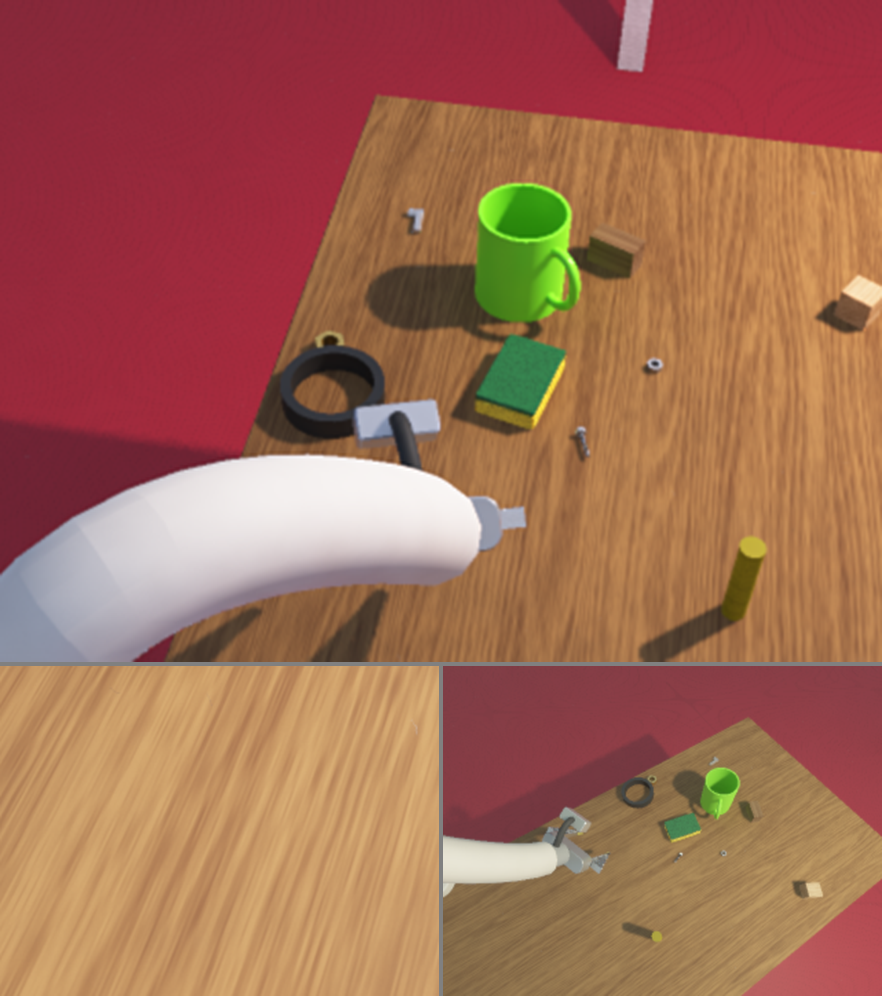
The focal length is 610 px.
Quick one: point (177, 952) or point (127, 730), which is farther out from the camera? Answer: point (127, 730)
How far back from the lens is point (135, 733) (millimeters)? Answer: 206mm
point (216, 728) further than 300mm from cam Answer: nope
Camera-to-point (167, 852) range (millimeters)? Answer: 189mm
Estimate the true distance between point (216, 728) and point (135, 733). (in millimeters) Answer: 28mm
